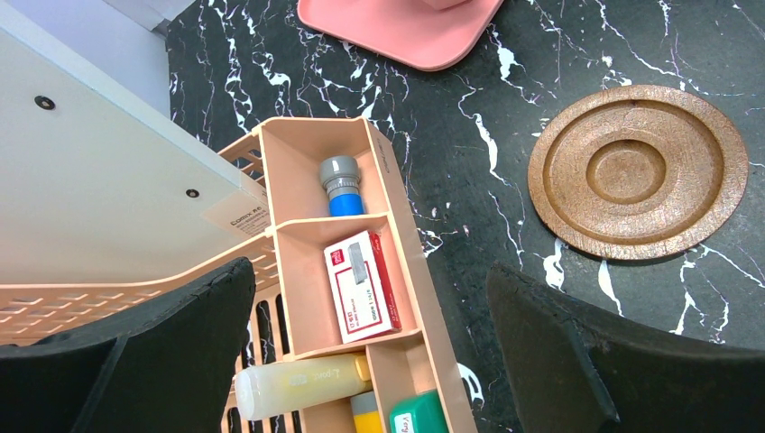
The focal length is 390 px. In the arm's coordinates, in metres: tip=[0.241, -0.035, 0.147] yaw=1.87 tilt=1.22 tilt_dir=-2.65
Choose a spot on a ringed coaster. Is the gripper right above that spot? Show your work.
Ringed coaster: pixel (639, 164)
Going straight down, the gripper lands at: (466, 297)
Offset right in the image ≈ 0.112 m
Offset up in the image ≈ 0.071 m
Image right, in the arm's axes = (cos(yaw), sin(yaw)) = (cos(1.87), sin(1.87)) = (-0.295, 0.956)
Image up, in the arm's axes = (-sin(yaw), cos(yaw)) = (-0.956, -0.295)
Move = offset right × image right + offset up × image up = 0.112 × (-0.295, 0.956) + 0.071 × (-0.956, -0.295) = (-0.101, 0.086) m
Target = tip + move = (0.241, -0.035) + (-0.101, 0.086) = (0.140, 0.051) m
Distance to move = √((-0.101)² + 0.086²) = 0.133 m
Lined up (within 0.02 m)? 0.133 ≥ 0.02, so no
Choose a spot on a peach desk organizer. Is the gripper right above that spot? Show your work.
Peach desk organizer: pixel (282, 151)
Going straight down, the gripper lands at: (466, 297)
Offset right in the image ≈ -0.112 m
Offset up in the image ≈ 0.106 m
Image right, in the arm's axes = (cos(yaw), sin(yaw)) = (cos(1.87), sin(1.87)) = (-0.295, 0.956)
Image up, in the arm's axes = (-sin(yaw), cos(yaw)) = (-0.956, -0.295)
Move = offset right × image right + offset up × image up = -0.112 × (-0.295, 0.956) + 0.106 × (-0.956, -0.295) = (-0.068, -0.138) m
Target = tip + move = (0.241, -0.035) + (-0.068, -0.138) = (0.173, -0.173) m
Distance to move = √((-0.068)² + (-0.138)²) = 0.154 m
Lined up (within 0.02 m)? 0.154 ≥ 0.02, so no
